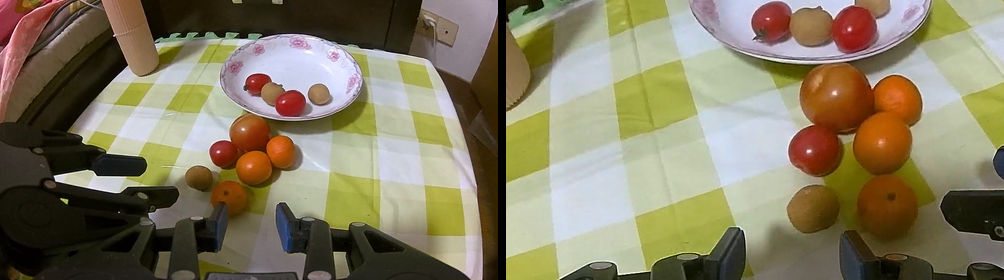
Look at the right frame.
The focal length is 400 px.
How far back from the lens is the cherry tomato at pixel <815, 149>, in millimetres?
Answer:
224 millimetres
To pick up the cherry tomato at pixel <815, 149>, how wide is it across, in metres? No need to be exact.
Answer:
0.03 metres
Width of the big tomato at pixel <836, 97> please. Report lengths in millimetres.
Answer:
44 millimetres
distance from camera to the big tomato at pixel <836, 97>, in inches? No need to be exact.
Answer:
9 inches
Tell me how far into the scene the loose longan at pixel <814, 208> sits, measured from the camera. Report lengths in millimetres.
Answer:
205 millimetres
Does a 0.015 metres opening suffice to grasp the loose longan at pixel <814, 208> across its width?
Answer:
No
